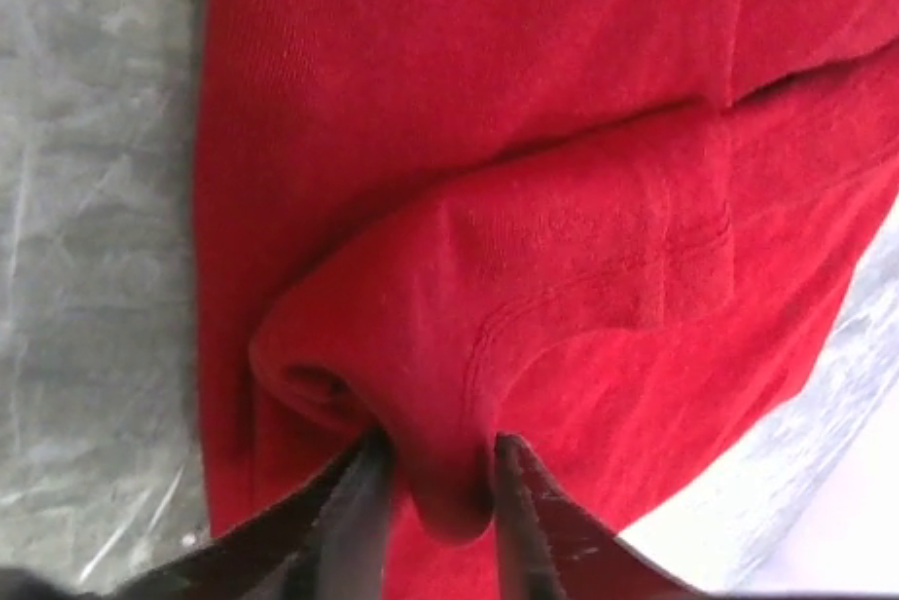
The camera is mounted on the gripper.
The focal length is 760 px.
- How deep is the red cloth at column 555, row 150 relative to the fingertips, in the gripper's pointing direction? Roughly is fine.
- 5 cm ahead.
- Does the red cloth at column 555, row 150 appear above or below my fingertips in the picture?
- In the picture, the red cloth at column 555, row 150 is above the fingertips.
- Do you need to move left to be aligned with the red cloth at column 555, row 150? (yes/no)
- No
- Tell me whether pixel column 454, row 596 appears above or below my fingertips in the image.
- In the image, pixel column 454, row 596 is below the fingertips.
